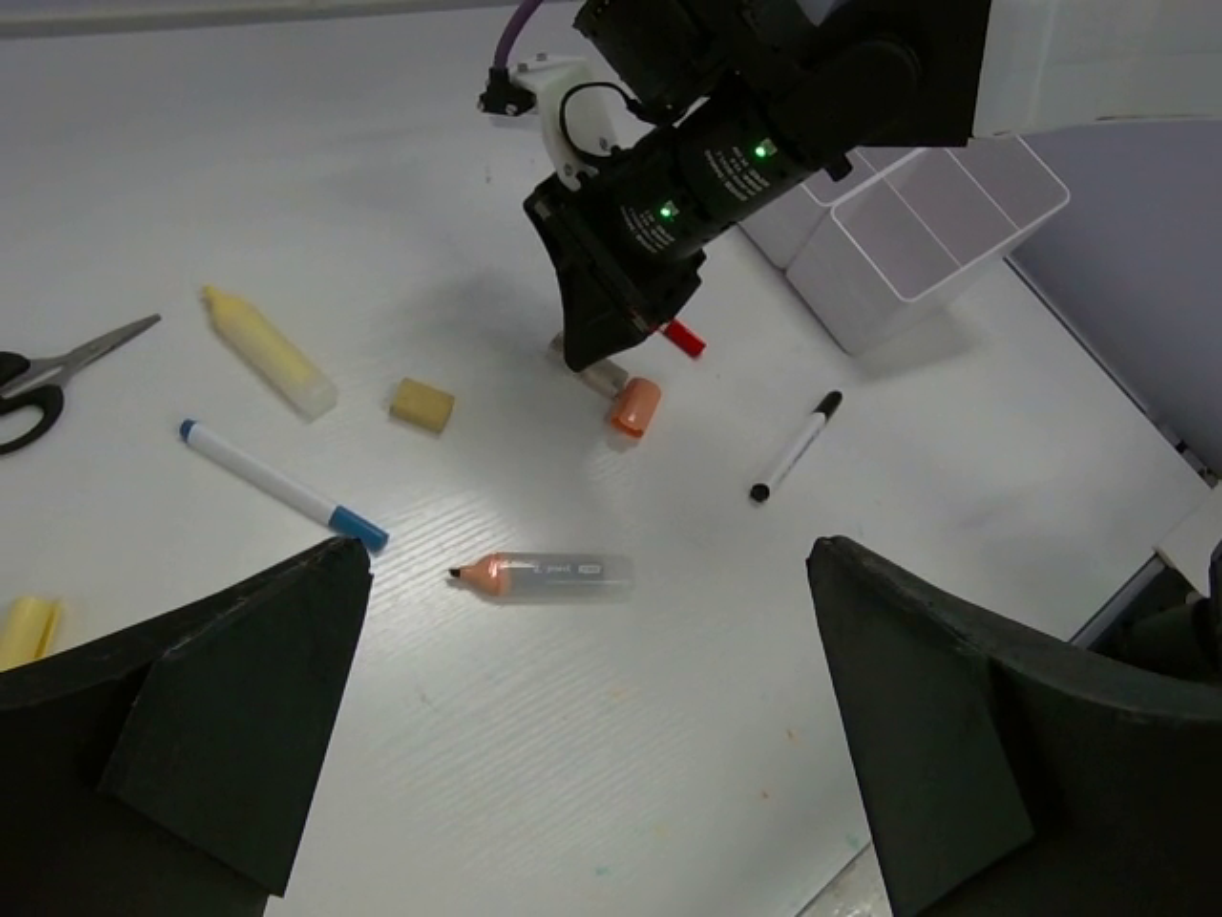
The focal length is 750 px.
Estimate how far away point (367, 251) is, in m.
0.486
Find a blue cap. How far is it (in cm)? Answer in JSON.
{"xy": [379, 535], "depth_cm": 39.2}
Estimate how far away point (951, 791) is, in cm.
8.9
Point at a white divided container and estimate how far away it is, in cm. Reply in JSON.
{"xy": [902, 247], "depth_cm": 55.6}
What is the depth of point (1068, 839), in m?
0.066
